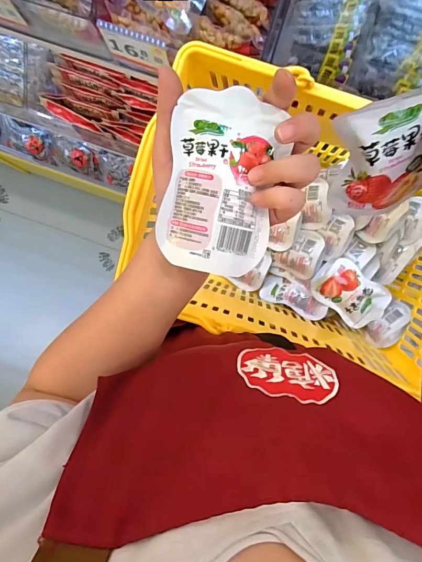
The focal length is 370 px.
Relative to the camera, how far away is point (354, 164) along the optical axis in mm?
294

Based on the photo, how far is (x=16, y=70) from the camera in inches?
30.42

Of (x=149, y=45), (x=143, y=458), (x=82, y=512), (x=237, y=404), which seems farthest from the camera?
(x=149, y=45)

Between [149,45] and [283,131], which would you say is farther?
[149,45]

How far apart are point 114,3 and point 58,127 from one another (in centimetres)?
35.0

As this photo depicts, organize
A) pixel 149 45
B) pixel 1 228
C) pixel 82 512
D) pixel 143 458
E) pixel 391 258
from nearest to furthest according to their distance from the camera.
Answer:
pixel 82 512
pixel 143 458
pixel 149 45
pixel 391 258
pixel 1 228

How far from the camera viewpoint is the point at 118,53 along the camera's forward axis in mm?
506

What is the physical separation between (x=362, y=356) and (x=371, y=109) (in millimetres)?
364

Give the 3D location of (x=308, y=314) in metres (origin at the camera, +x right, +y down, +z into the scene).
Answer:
(0.164, 0.056, 0.622)

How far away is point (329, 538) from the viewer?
17.6 cm

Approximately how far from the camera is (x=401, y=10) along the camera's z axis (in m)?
0.451

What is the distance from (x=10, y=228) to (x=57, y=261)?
0.229 metres

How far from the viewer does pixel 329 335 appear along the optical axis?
567mm

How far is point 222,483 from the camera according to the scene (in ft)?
0.596

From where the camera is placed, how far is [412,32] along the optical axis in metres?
0.449

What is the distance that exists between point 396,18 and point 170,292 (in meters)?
0.445

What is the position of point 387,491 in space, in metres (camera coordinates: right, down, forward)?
(0.091, 0.108, 0.189)

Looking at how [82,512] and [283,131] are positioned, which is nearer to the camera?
[82,512]

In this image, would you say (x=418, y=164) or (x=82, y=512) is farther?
(x=418, y=164)

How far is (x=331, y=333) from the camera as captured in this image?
1.909 feet

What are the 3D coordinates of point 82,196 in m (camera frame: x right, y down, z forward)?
(-0.547, -0.361, 1.575)

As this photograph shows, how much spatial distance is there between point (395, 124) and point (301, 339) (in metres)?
0.302

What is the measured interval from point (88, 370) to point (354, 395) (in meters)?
0.218
